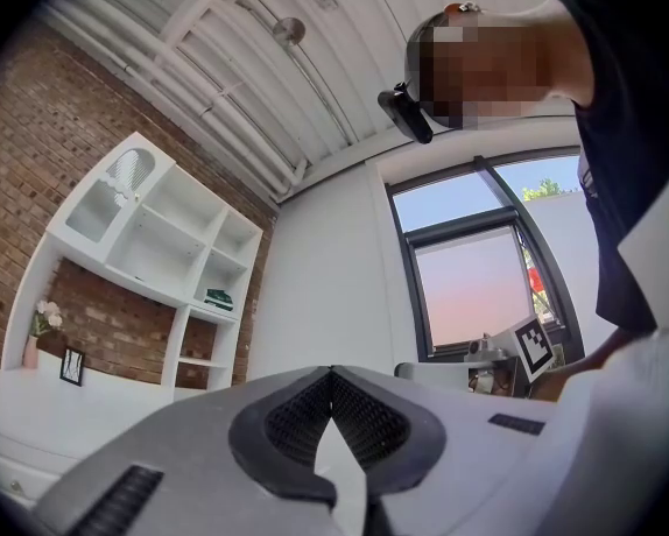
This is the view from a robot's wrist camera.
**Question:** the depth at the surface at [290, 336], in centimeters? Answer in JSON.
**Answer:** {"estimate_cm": 108.4}

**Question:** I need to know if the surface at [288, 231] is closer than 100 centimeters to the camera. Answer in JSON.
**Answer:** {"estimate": false}

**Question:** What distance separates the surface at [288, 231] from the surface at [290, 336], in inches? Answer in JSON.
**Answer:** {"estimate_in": 39.7}

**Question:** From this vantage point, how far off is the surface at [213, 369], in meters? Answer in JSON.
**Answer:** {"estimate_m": 0.808}

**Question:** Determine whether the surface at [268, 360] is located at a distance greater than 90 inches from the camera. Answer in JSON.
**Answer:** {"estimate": false}

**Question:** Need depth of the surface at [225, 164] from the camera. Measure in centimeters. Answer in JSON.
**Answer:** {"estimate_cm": 139.2}

